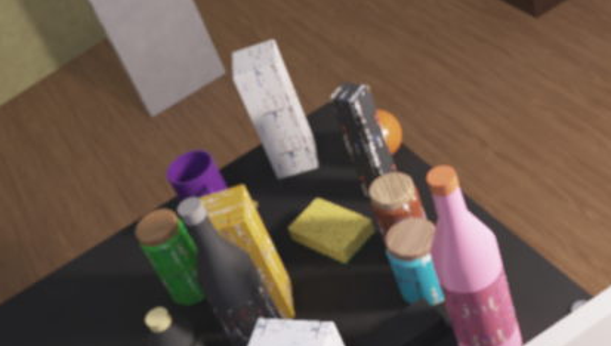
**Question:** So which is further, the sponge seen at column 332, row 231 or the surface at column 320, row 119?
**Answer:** the surface at column 320, row 119

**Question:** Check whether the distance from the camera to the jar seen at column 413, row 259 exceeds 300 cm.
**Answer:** no

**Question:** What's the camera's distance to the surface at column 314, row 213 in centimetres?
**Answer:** 143 cm

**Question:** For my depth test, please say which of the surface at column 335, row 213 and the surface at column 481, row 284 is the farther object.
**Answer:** the surface at column 335, row 213

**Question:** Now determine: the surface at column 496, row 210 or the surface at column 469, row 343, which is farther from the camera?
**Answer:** the surface at column 496, row 210

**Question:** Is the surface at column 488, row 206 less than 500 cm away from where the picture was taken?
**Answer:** yes

